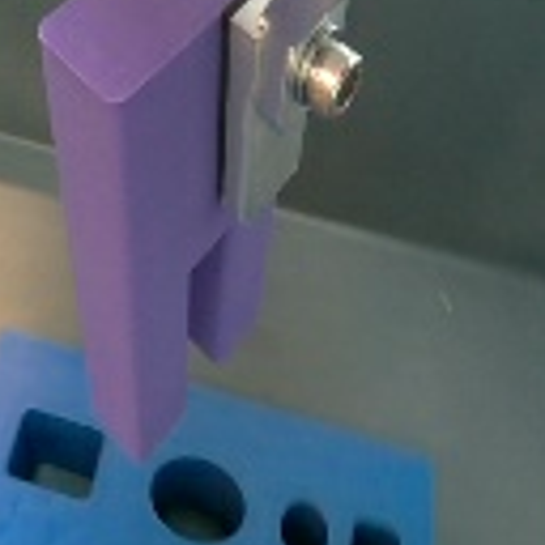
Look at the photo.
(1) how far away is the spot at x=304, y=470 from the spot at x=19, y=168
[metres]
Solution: 0.265 m
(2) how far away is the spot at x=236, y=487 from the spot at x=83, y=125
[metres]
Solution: 0.232 m
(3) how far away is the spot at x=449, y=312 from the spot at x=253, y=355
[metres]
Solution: 0.131 m
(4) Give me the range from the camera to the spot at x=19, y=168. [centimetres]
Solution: 45.3 cm
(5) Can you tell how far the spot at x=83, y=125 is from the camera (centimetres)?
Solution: 11.0 cm
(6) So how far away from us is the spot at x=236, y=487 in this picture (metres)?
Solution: 0.321 m
